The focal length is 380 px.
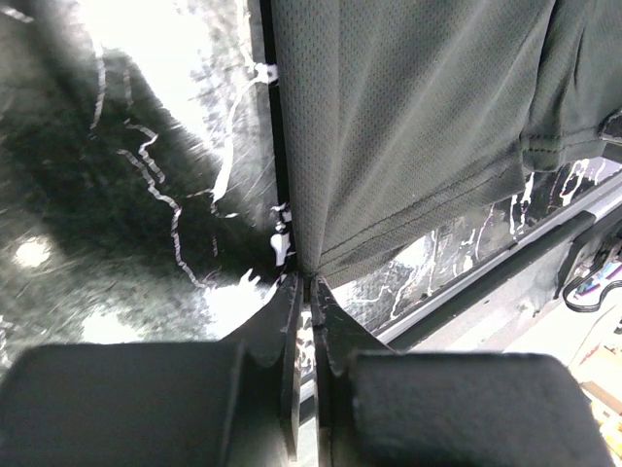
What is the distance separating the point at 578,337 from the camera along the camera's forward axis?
565mm

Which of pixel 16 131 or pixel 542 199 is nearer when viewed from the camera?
pixel 16 131

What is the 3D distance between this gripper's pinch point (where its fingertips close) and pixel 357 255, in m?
0.029

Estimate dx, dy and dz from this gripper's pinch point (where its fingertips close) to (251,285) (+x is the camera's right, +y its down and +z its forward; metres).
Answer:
(-0.021, -0.001, -0.008)

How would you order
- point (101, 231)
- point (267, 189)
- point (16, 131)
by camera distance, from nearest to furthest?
1. point (16, 131)
2. point (101, 231)
3. point (267, 189)

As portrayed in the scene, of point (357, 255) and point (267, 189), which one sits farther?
point (357, 255)

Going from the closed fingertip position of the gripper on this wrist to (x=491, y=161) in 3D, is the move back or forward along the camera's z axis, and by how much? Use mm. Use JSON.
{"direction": "forward", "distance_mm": 44}

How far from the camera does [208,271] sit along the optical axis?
0.418ft

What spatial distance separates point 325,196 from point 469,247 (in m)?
0.131

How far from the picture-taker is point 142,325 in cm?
12.4

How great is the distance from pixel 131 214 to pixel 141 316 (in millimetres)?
37

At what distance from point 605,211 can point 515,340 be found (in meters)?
0.145

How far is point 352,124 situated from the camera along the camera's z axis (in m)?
0.129

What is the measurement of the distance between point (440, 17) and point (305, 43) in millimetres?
55

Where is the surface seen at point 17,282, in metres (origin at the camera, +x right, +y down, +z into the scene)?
(-0.075, 0.012, 0.096)

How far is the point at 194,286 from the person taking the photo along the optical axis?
127 mm

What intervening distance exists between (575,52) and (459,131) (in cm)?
7.9

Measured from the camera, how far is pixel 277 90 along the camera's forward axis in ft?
0.356

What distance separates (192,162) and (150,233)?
24mm

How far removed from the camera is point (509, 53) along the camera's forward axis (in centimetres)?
15.6

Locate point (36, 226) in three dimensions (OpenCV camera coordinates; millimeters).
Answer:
(-68, -3, 92)

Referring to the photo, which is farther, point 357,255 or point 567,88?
point 567,88

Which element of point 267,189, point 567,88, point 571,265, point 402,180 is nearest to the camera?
point 267,189

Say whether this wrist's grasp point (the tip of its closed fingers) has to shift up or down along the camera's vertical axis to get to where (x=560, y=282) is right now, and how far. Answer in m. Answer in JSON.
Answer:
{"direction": "down", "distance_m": 0.023}

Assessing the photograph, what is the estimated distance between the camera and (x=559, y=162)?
21.5 cm

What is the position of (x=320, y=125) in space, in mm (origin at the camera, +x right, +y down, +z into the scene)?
(2, -34, 116)

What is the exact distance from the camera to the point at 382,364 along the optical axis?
39 millimetres
